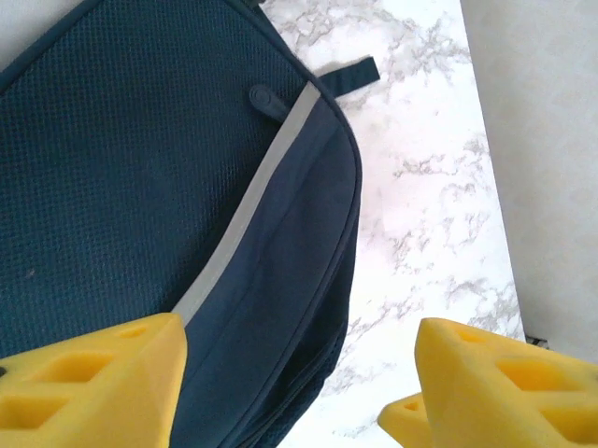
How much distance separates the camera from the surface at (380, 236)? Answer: 38.0 cm.
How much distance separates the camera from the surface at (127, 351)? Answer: 7.2 cm.
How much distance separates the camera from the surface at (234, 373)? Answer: 22.1 cm.
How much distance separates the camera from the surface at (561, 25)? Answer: 42.9 cm.
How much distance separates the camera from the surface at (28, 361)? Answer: 6.8 cm.
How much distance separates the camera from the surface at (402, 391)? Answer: 39.7 cm.
